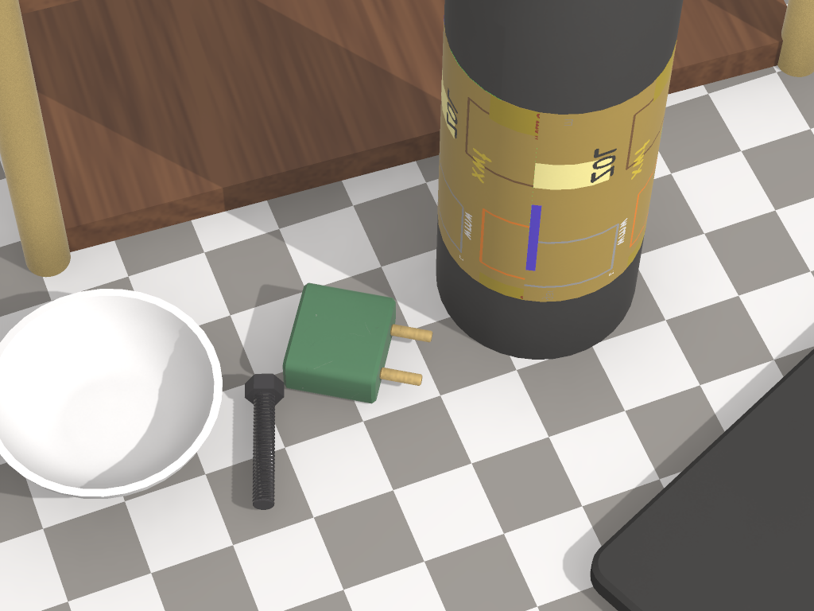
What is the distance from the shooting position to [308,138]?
902 mm

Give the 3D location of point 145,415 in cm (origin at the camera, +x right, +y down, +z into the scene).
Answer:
(-9.5, 4.0, 84.9)

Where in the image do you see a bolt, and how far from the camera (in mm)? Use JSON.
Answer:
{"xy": [264, 434], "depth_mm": 839}

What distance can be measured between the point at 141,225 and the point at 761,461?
250 mm

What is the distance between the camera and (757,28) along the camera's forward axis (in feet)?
3.061

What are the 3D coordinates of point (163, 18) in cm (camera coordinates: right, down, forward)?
(-9.7, -11.4, 93.3)

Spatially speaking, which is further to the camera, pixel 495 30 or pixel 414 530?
pixel 414 530

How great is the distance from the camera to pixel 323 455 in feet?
2.774

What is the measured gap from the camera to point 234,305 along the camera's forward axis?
2.885 ft

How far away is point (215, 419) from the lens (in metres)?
0.824

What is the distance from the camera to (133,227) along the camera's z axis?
0.892m

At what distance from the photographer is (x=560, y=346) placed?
861mm

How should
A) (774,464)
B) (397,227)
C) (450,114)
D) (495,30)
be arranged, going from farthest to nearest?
(397,227) → (774,464) → (450,114) → (495,30)

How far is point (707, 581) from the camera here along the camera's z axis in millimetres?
806

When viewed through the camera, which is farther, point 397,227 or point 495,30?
point 397,227

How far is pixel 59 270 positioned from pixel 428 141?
15.0 centimetres

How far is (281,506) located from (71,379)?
0.303 feet

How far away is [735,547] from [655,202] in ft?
0.512
